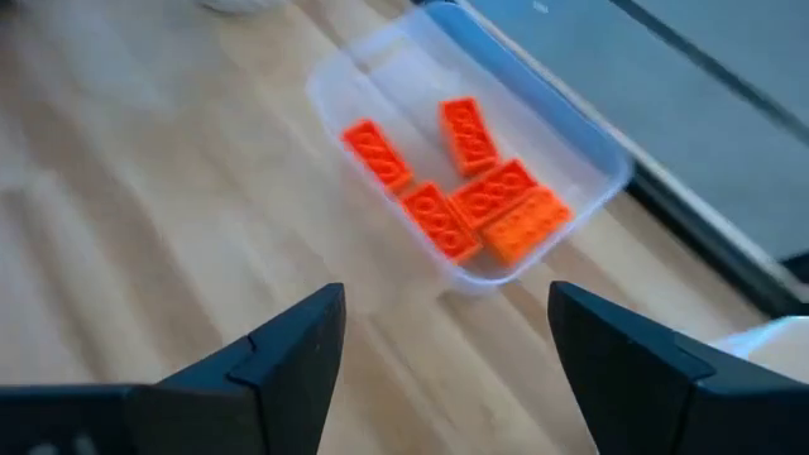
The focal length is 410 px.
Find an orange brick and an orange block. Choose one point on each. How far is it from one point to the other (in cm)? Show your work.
Orange brick: pixel (496, 191), depth: about 32.4 cm
Orange block: pixel (425, 202), depth: about 31.2 cm
Gap in the image plane: about 5.7 cm
Depth gap = 32.4 - 31.2 = 1.2 cm
Distance = sqrt(gap in the image plane^2 + depth gap^2) = sqrt(5.7^2 + 1.2^2) = 5.8 cm
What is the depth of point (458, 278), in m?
0.319
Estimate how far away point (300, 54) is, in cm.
39.4
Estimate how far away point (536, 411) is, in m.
0.286
